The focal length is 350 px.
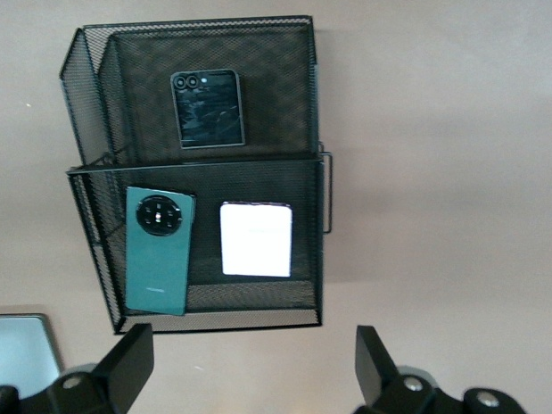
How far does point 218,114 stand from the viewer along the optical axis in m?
0.381

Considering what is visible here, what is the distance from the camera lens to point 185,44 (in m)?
0.428

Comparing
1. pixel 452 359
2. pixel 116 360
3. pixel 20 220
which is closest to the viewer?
pixel 116 360

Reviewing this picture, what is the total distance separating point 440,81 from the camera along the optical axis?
1.457ft

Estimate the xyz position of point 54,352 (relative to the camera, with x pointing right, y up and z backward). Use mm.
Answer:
(-384, -254, -598)

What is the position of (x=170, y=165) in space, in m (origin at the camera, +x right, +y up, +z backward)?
(-0.099, 0.039, -0.327)

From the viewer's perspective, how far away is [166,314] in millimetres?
422

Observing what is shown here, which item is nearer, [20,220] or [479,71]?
[479,71]

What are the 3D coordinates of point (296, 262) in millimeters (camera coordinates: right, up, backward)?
(32, -86, -531)

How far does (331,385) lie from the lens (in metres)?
0.632

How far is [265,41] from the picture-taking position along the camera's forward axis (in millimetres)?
428

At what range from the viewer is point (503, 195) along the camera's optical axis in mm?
500

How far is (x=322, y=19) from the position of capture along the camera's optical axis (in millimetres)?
419

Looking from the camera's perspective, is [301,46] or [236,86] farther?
[301,46]

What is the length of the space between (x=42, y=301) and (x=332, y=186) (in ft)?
1.651

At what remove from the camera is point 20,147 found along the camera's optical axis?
474 mm

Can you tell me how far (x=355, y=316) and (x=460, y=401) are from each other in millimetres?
496

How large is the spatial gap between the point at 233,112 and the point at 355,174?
0.201 m

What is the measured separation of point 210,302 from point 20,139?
341 millimetres

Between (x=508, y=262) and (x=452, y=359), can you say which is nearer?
(x=508, y=262)

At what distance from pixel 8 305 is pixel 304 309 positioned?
49.9cm

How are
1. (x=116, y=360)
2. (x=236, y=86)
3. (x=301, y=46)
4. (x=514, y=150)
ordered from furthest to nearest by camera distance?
(x=514, y=150) → (x=301, y=46) → (x=236, y=86) → (x=116, y=360)

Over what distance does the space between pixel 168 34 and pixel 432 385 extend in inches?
17.86
